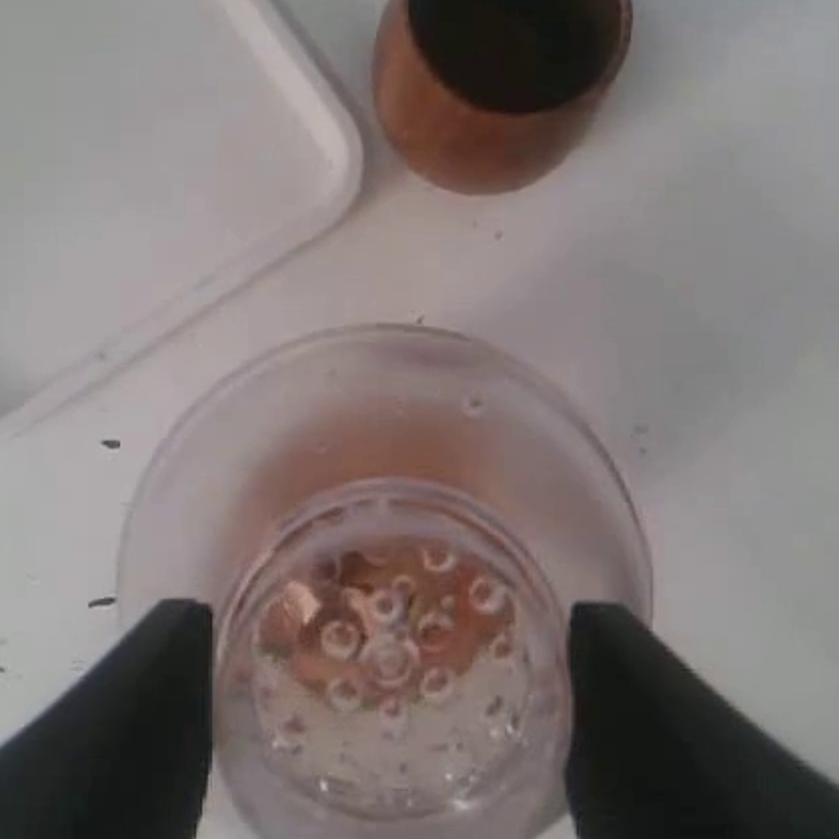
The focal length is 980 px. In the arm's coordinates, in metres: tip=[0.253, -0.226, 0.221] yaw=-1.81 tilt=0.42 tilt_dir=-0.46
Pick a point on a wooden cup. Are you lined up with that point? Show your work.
Wooden cup: pixel (499, 57)
Where the gripper would land: (387, 657)
Gap right in the picture ≈ 0.055 m
Gap up in the picture ≈ 0.148 m
Picture right, in the arm's axes = (cos(yaw), sin(yaw)) = (cos(-1.81), sin(-1.81)) = (-0.237, -0.972)
Picture up, in the arm's axes = (-sin(yaw), cos(yaw)) = (0.972, -0.237)
Move = gap right * picture right + gap up * picture up = 0.055 * (-0.237, -0.972) + 0.148 * (0.972, -0.237) = (0.131, -0.089) m
New position = tip + move = (0.253, -0.226) + (0.131, -0.089) = (0.384, -0.315) m
Length of the move = sqrt(0.131^2 + (-0.089)^2) = 0.158 m
Lined up (within 0.02 m)? 0.158 >= 0.02, so no
